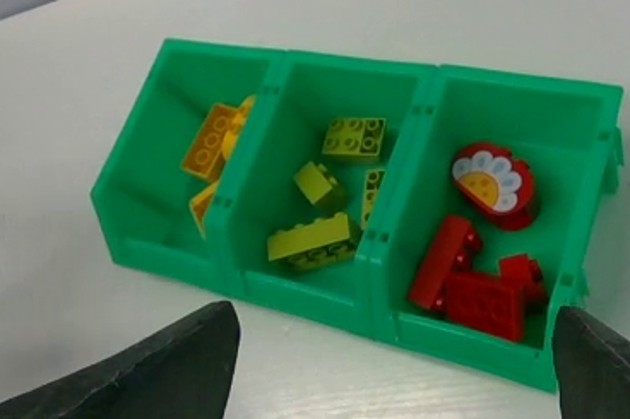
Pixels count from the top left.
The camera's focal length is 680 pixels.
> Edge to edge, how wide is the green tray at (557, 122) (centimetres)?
17.8 cm.
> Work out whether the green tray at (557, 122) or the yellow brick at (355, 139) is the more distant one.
The yellow brick.
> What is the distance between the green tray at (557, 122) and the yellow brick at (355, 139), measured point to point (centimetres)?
15.3 cm.
